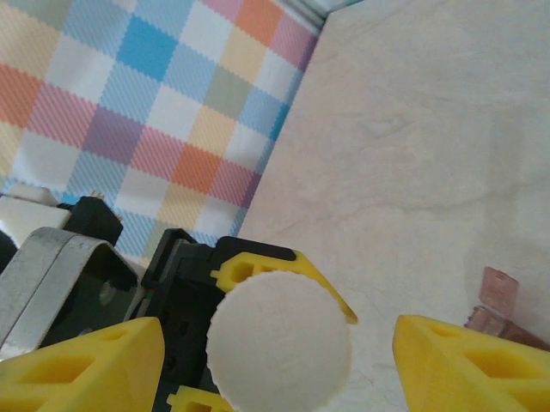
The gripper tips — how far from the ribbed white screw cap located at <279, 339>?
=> 0.2 centimetres away.
